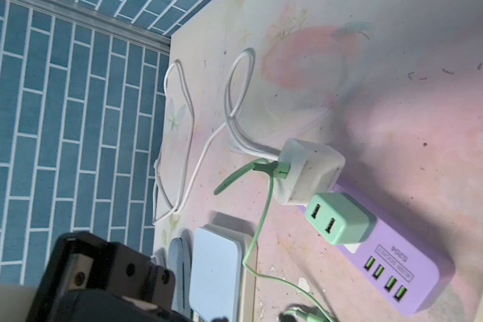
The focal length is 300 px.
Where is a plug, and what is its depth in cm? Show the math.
Position in the image: (336, 216)
Edge pixels: (312, 197), (364, 240)
Apparent size = sqrt((364 - 312)^2 + (240 - 197)^2) = 67 px
Real size: about 5.5 cm
Depth = focal length * real size / apparent size = 300 * 5.5 / 67 = 24.6 cm
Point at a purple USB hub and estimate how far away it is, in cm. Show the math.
Position in the image: (422, 271)
Edge pixels: (361, 273), (400, 222)
Apparent size = sqrt((400 - 361)^2 + (273 - 222)^2) = 64 px
Real size: about 5.3 cm
Depth = focal length * real size / apparent size = 300 * 5.3 / 64 = 24.8 cm
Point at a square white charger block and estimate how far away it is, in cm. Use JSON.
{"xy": [222, 285], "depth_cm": 42.6}
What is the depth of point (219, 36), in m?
0.577
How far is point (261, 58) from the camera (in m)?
0.465
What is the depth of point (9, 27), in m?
0.619
